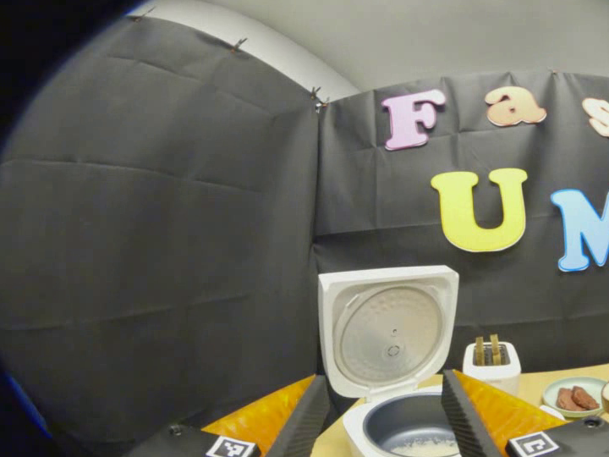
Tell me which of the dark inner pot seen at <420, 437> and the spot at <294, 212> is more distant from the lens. The spot at <294, 212>
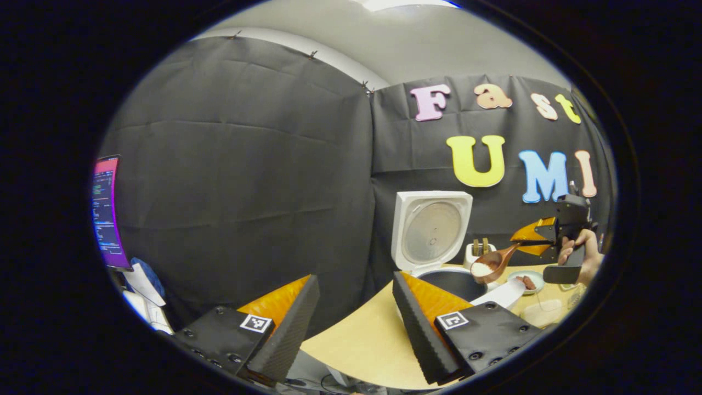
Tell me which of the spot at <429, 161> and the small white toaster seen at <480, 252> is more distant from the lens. The spot at <429, 161>
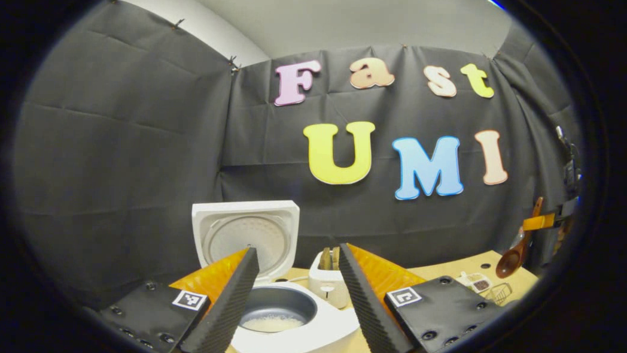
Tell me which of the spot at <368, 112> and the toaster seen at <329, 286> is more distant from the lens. The spot at <368, 112>
